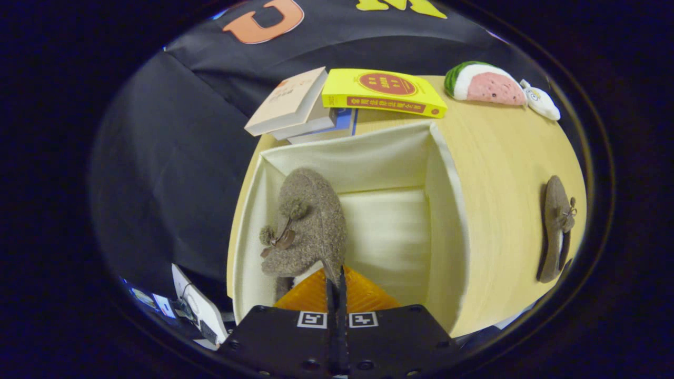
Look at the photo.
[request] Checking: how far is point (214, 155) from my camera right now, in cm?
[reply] 58.7 centimeters.
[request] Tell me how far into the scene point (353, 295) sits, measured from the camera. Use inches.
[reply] 3.5 inches.
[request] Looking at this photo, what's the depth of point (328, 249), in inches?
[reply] 4.8 inches.
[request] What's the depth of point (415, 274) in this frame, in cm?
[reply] 19.5 centimeters.
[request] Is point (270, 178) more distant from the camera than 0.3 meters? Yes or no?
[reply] No.
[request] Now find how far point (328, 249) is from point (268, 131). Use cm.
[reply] 35.2 centimeters.
